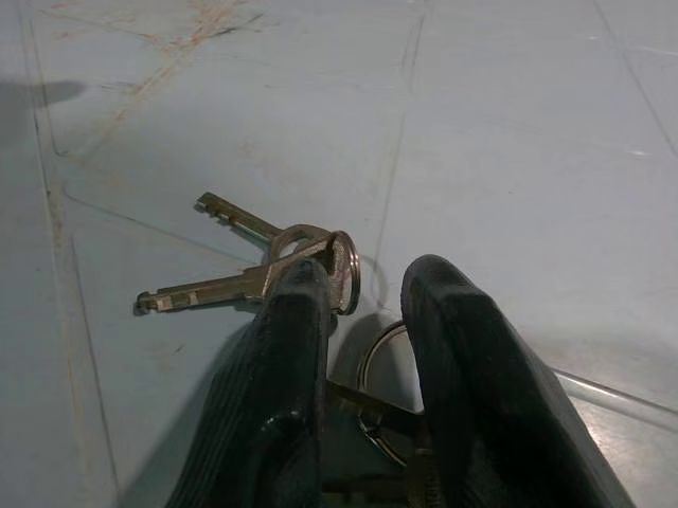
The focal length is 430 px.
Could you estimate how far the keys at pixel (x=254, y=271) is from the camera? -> 11.8 cm.
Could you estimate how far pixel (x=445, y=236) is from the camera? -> 13.6 cm.
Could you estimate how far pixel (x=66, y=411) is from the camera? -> 9.8 cm.
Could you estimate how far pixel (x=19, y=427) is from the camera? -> 9.5 cm.
